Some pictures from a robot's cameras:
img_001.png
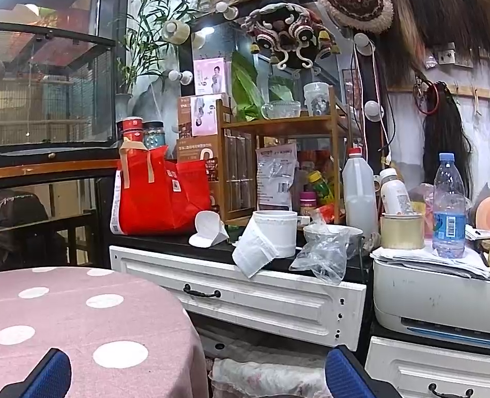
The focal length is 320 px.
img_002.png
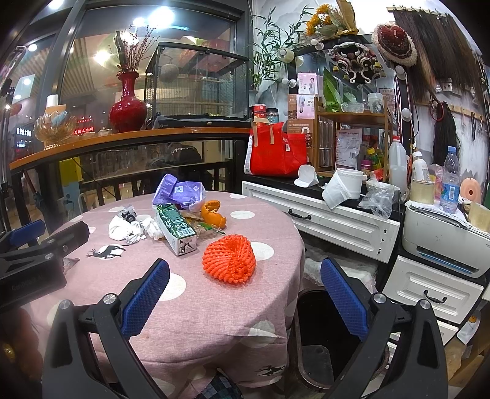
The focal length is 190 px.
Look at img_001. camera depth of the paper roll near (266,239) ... 67.0 cm
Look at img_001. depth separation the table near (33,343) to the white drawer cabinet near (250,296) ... 36.1 cm
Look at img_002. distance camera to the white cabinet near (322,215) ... 65.9 cm
